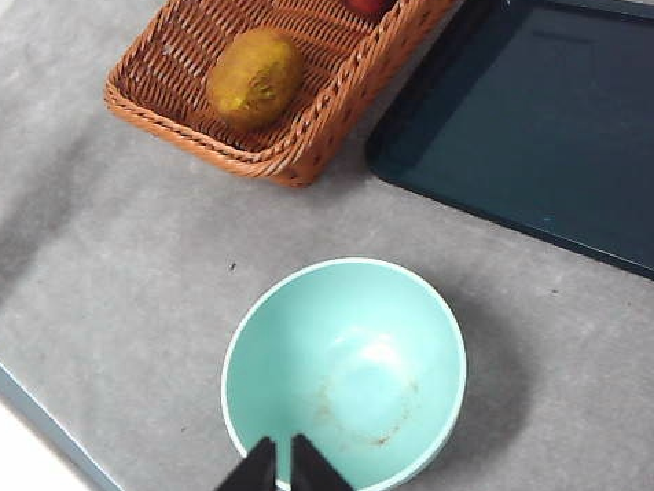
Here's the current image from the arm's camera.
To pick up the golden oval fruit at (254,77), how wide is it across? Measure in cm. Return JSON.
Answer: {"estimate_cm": 5.6}
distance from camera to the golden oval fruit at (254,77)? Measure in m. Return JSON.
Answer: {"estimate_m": 0.412}
